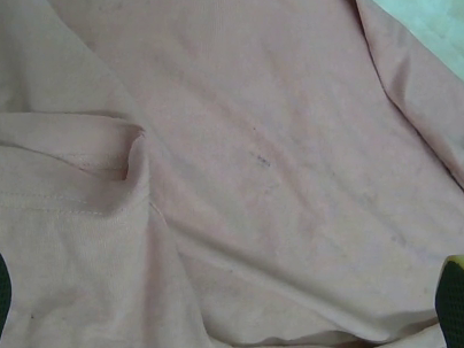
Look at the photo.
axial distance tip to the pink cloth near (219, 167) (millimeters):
137
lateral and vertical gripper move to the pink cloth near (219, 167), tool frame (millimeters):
1 left, 62 down
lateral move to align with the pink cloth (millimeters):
1 left
